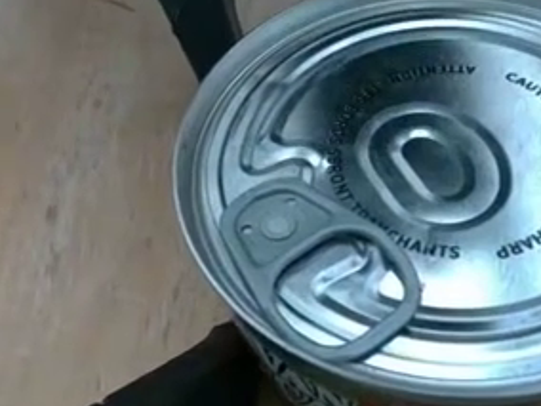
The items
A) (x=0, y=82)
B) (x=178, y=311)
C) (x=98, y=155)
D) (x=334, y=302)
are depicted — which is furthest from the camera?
(x=0, y=82)

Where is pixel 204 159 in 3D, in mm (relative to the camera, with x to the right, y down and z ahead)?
(-9, -6, 95)

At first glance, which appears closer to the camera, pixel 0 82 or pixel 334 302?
pixel 334 302

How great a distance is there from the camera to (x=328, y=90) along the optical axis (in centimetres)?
10.0

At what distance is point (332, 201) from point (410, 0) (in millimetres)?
44

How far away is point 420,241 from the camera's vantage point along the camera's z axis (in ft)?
0.268

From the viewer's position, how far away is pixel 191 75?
0.595 feet

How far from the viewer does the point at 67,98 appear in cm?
18.3

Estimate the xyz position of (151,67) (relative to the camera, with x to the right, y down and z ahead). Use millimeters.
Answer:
(-32, -38, 187)

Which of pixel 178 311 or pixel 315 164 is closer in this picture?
pixel 315 164

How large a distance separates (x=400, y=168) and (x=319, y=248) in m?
0.018

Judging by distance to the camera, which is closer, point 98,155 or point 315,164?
point 315,164

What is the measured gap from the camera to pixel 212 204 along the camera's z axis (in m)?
0.090

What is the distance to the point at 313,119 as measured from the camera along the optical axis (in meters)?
0.097

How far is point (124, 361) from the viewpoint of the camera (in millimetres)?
127

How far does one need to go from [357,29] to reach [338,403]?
62 mm

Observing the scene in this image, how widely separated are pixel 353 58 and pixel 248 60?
17 mm

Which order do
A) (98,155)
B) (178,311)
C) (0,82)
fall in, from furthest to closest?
(0,82) > (98,155) > (178,311)

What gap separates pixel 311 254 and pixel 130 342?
6.1 centimetres

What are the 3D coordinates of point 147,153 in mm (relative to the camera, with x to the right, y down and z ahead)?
(-30, -12, 164)

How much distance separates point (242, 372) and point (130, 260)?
0.175ft

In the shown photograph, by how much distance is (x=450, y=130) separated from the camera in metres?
0.092

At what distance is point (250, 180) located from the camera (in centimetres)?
9.2
